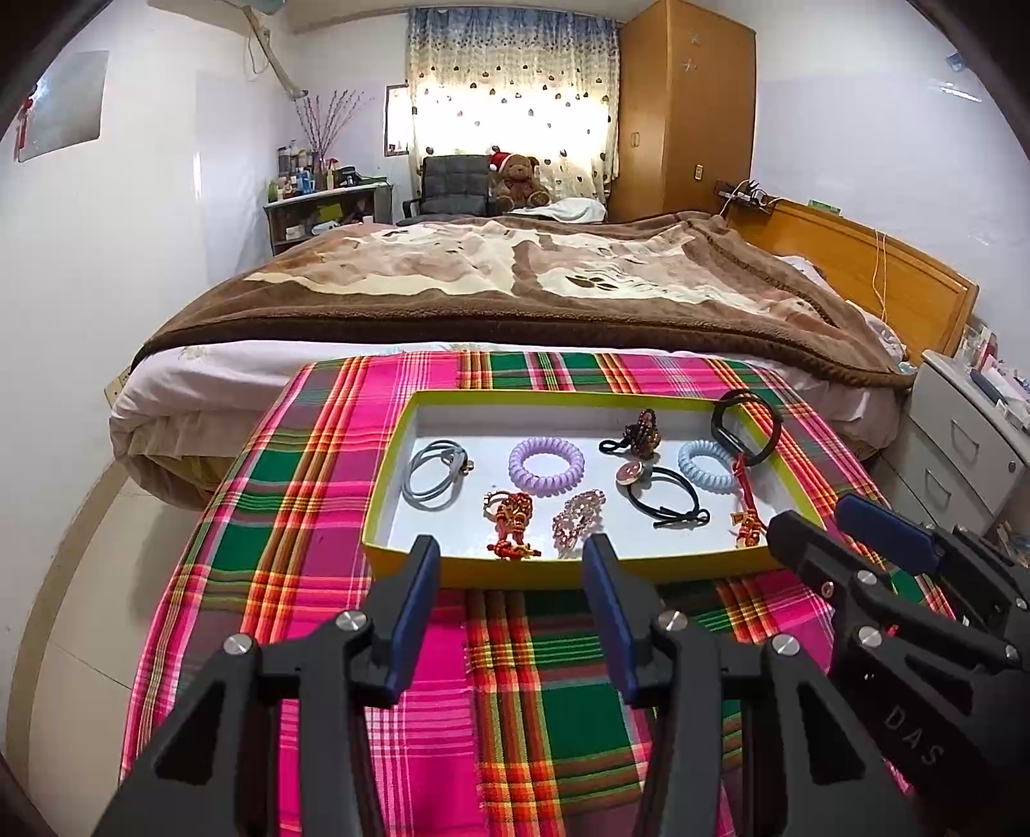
Q: In comparison to the purple coil, how is the plaid cloth at pixel (513, 733) placed relative to the camera: closer or farther? Format: JSON
A: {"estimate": "closer"}
Q: In the wrist camera's frame, what's the left/right, up/down and forward/back translation from the purple coil at pixel (531, 483) to the yellow-rimmed white tray at pixel (488, 422)? Use inches. Use signs: + is right and up and forward. Format: JSON
A: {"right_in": -1.2, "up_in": 1.7, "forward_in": 2.0}
Q: Is the purple coil over 3.9 inches across? Format: JSON
A: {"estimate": false}
Q: For the plaid cloth at pixel (513, 733) to reach the purple coil, which vertical direction in the image does it need to move? Format: JSON
A: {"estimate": "up"}
